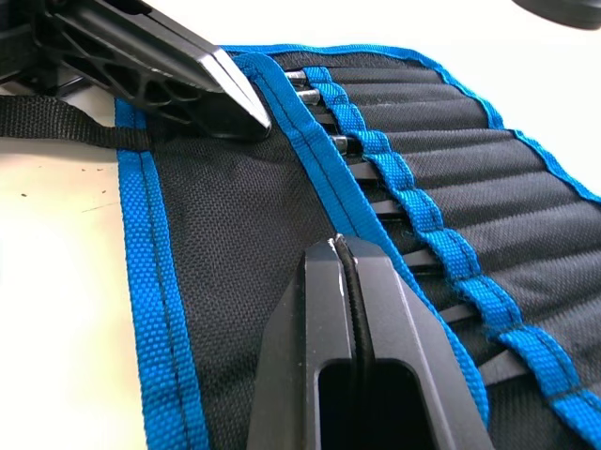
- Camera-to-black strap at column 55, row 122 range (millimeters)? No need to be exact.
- Somewhere near 118 mm.
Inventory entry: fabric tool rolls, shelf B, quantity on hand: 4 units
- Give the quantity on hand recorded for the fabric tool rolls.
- 4 units
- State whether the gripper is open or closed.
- The gripper is open.
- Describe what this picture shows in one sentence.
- A close-up from a gripper's camera shows a black fabric tool roll with bright blue trim, its row of narrow slots holding slim tools, lying on a pale surface.
